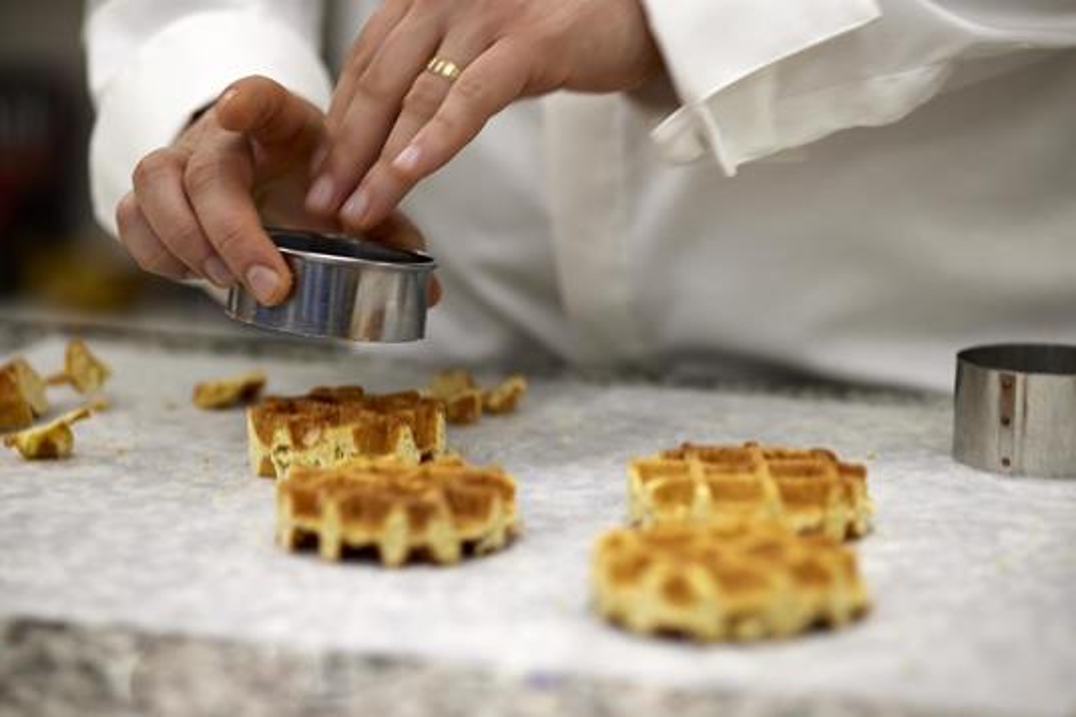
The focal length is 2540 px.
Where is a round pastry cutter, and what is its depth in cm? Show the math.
Position in the image: (344, 290)
Edges: (231, 290), (426, 290)
Size in pixels = 426 − 231 = 195 px
True size ≈ 6.8 cm
Distance from the camera = focal length × true size ÷ size in pixels = 2540 × 6.8 ÷ 195 = 88.6 cm
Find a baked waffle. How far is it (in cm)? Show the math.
Position in the image: (725, 581)
Edges: (593, 577), (864, 587)
Size in pixels = √((864 − 593)² + (587 − 577)²) = 271 px
True size ≈ 7.8 cm
Distance from the camera = focal length × true size ÷ size in pixels = 2540 × 7.8 ÷ 271 = 73.1 cm
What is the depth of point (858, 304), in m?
1.06
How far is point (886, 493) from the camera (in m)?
0.88
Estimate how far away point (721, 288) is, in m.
1.08
